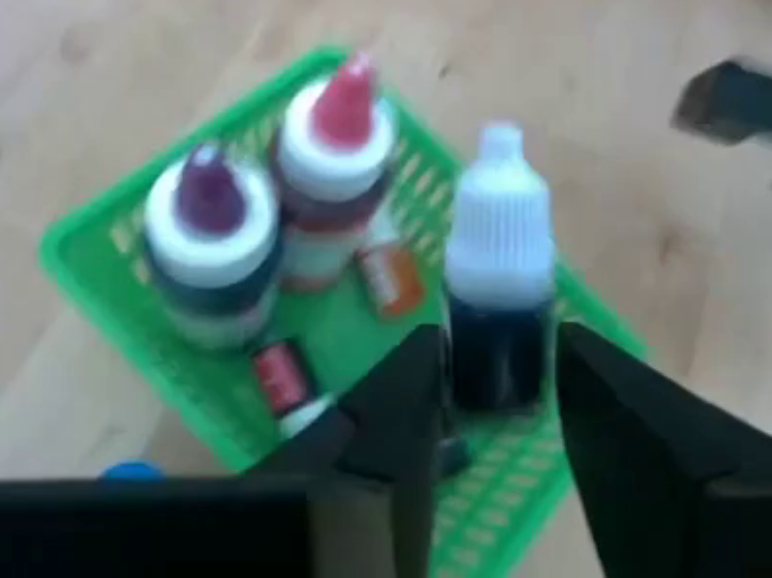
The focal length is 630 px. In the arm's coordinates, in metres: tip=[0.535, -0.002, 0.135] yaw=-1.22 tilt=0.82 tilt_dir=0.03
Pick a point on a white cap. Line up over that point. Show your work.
White cap: at (493, 276)
Going straight down, the gripper lands at: (494, 344)
Gap right in the picture ≈ -0.006 m
Gap up in the picture ≈ 0.007 m
Picture right, in the arm's axes = (cos(yaw), sin(yaw)) = (cos(-1.22), sin(-1.22)) = (0.344, -0.939)
Picture up, in the arm's axes = (-sin(yaw), cos(yaw)) = (0.939, 0.344)
Move = gap right × picture right + gap up × picture up = -0.006 × (0.344, -0.939) + 0.007 × (0.939, 0.344) = (0.005, 0.008) m
Goal = tip + move = (0.535, -0.002) + (0.005, 0.008) = (0.540, 0.006) m
Distance to move = √(0.005² + 0.008²) = 0.009 m
Already lined up (within 0.02 m)? 0.009 < 0.02, so yes
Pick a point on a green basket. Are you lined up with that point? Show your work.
Green basket: at (128, 276)
Going straight down, the gripper lands at: (494, 344)
Gap right in the picture ≈ -0.074 m
Gap up in the picture ≈ 0.034 m
Picture right, in the arm's axes = (cos(yaw), sin(yaw)) = (cos(-1.22), sin(-1.22)) = (0.344, -0.939)
Picture up, in the arm's axes = (-sin(yaw), cos(yaw)) = (0.939, 0.344)
Move = gap right × picture right + gap up × picture up = -0.074 × (0.344, -0.939) + 0.034 × (0.939, 0.344) = (0.006, 0.081) m
Goal = tip + move = (0.535, -0.002) + (0.006, 0.081) = (0.541, 0.079) m
Distance to move = √(0.006² + 0.081²) = 0.081 m
Lined up (within 0.02 m)? 0.081 ≥ 0.02, so no
